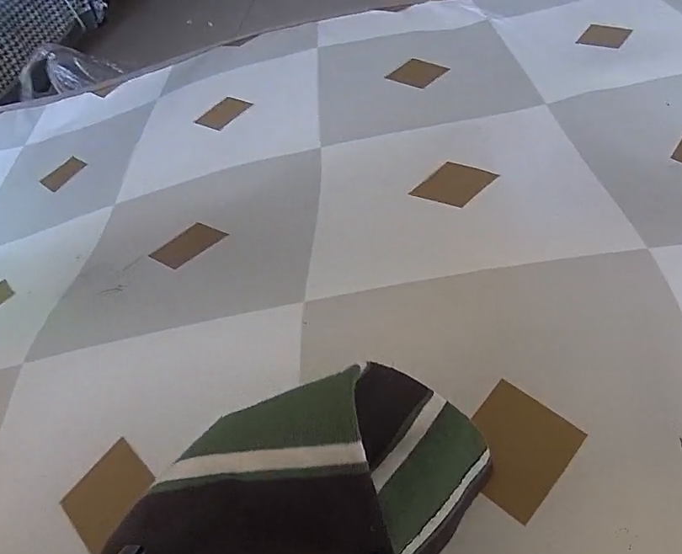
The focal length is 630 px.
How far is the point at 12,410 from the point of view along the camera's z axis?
29.9cm

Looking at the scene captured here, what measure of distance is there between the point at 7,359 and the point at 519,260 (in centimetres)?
28.9

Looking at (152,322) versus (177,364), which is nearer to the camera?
(177,364)

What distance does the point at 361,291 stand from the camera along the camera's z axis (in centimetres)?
29.4

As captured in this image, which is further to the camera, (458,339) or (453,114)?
(453,114)

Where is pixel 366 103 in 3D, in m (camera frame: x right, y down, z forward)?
(0.023, -0.138, 0.483)

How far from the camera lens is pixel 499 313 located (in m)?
0.26

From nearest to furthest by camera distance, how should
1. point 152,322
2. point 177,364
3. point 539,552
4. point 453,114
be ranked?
1. point 539,552
2. point 177,364
3. point 152,322
4. point 453,114

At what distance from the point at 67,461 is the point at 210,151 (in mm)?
291

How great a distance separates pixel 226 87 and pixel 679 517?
517mm

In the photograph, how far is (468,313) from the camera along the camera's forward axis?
26.8 centimetres

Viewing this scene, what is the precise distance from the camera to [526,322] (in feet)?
0.84

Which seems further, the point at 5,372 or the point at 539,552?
the point at 5,372

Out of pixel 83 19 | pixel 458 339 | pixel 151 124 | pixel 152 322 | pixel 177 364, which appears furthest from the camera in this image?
pixel 83 19

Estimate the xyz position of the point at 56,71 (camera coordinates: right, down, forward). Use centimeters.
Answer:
(-34.3, -27.7, 71.3)

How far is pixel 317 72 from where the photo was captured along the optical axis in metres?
0.54

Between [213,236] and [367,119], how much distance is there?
6.08 inches

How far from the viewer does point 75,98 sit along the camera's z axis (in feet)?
2.26

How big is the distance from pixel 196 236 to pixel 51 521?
0.684 feet

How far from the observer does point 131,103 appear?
630mm

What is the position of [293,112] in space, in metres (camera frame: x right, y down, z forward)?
(-0.035, -0.134, 0.498)

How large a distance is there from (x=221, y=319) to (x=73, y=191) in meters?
0.30

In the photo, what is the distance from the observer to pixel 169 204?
0.45 metres
